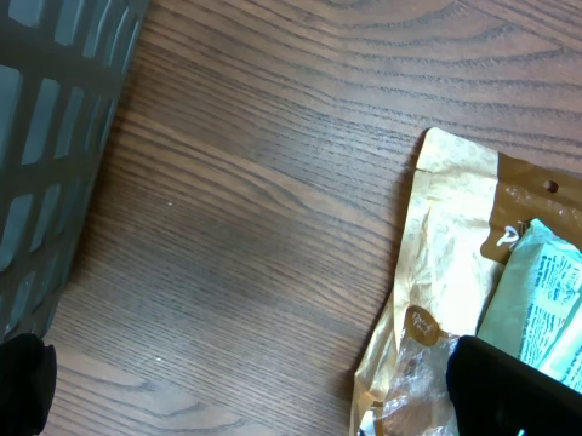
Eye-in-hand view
Camera-to-teal packet range?
(A) 193 mm
(B) 367 mm
(A)
Looking at this frame, should the TCP go left to align with the teal packet?
(A) No
(B) Yes
(A)
